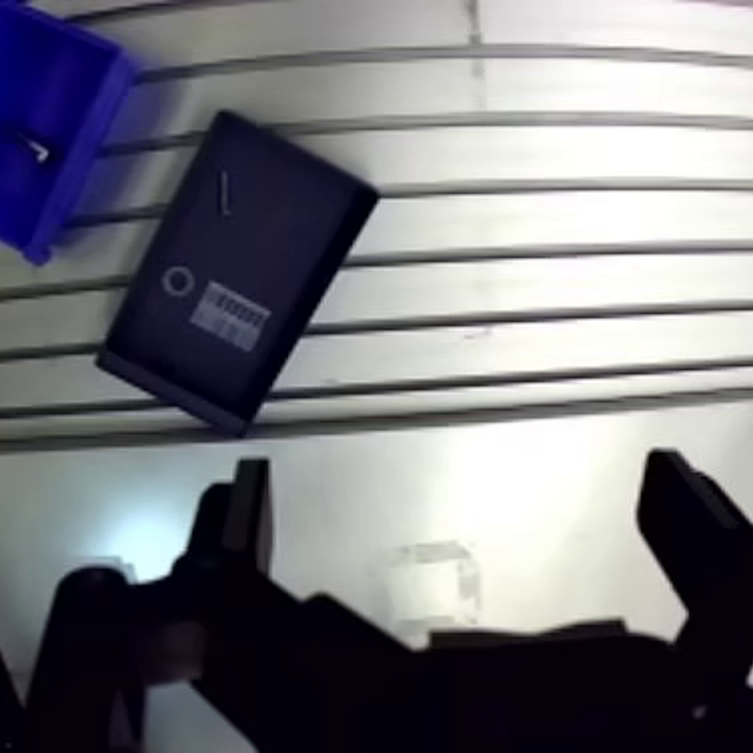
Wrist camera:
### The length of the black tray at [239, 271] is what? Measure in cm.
Best guess, 21.0cm.

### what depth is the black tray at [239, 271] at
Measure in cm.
Around 55.4cm.

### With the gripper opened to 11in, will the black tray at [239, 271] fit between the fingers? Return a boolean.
true

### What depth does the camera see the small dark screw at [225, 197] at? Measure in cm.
53.3cm or so.

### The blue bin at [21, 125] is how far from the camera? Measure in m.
The blue bin at [21, 125] sits about 0.518m away.

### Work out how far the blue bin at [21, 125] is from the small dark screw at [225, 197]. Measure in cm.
approx 16.7cm

